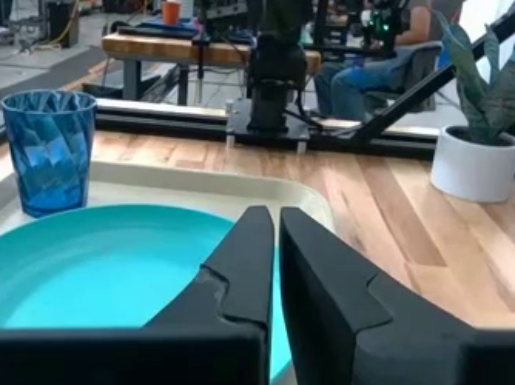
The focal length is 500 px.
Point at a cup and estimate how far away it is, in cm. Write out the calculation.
Position in the image: (50, 150)
Opposite edges: (11, 153), (91, 153)
Span in the image = 91 − 11 = 80 px
Real span ≈ 7.4 cm
Distance from the camera = focal length × real span ÷ span in the image = 500 × 7.4 ÷ 80 = 46.2 cm
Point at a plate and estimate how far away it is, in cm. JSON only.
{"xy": [85, 273], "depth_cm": 40.1}
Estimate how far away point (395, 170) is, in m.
0.706
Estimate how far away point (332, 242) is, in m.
0.086
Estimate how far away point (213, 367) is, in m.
0.035
